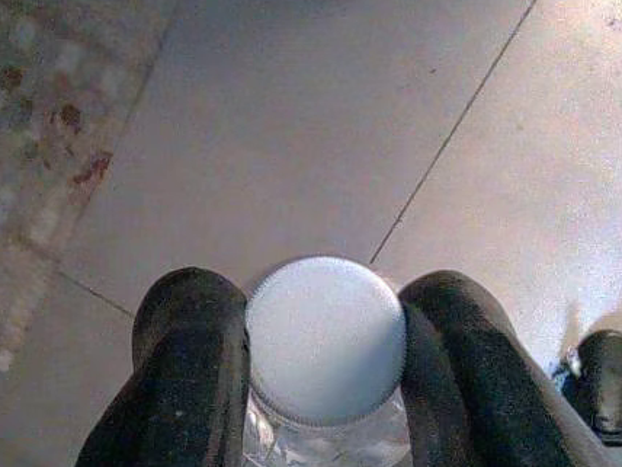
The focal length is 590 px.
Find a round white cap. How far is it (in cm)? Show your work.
Location: (326, 342)
Edge pixels: (326, 256), (326, 425)
Span in pixels = 425 - 256 = 169 px
Actual span ≈ 2.8 cm
Distance = focal length · actual span / span in pixels = 590 · 2.8 / 169 = 9.8 cm
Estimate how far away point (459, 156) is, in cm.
62.5
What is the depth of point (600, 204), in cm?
62.9
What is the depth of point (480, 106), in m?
0.616
